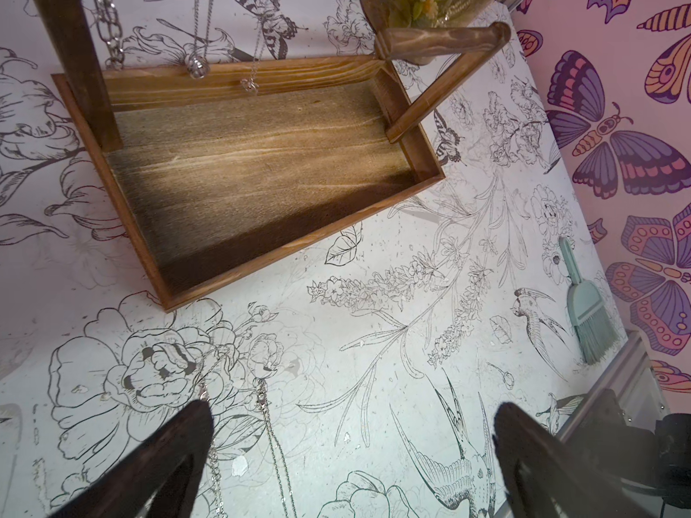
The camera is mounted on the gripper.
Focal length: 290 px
Question: Roughly how far is pixel [338, 191] from the teal brush at [591, 314] in the actual scene in inches?
Answer: approximately 19.7 inches

Question: How far is pixel [122, 211] away from pixel [655, 222] in inches?
Answer: approximately 31.6 inches

Question: Tell me the distance from the viewpoint to the teal brush at [591, 314]. Report lengths in inches.
Answer: approximately 19.4 inches

Question: Can you tell how much farther the camera is from pixel [581, 48] than from pixel [409, 416] in inches?
Answer: approximately 10.8 inches

Question: Pixel [122, 211] is how far from the camera in inches?
Answer: approximately 7.1 inches

Question: What's the spatial distance between pixel [599, 425] and pixel [581, 48] in inches?
Answer: approximately 25.8 inches

